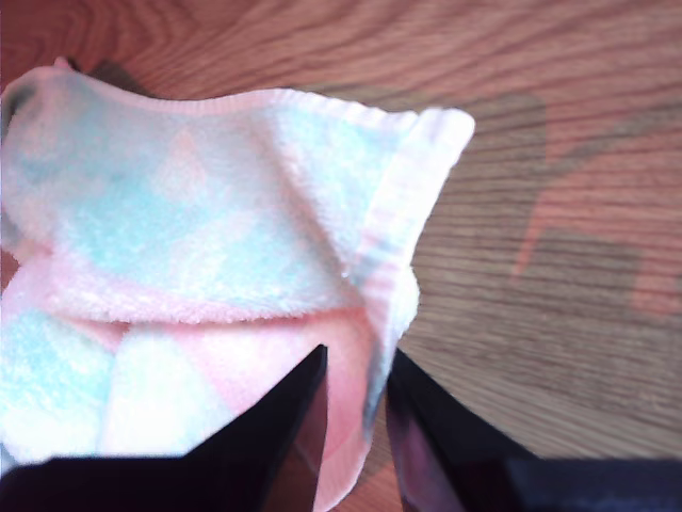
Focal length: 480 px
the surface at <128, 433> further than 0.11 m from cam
yes
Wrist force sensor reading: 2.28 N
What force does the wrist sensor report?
2.28 N
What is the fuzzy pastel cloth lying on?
The cloth is lying on a surface with a wood-grain pattern.
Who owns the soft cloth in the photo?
The photo can't show who owns the cloth, so I can't tell.
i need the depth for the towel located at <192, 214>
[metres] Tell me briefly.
0.172 m from the camera.
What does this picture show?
A close-up view shows a fluffy pink, white and pale blue-green cloth on a wood-grain surface, with dark gripper fingers at the bottom edge.
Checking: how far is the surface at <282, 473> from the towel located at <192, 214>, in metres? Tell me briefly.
I'd say 0.114 m.
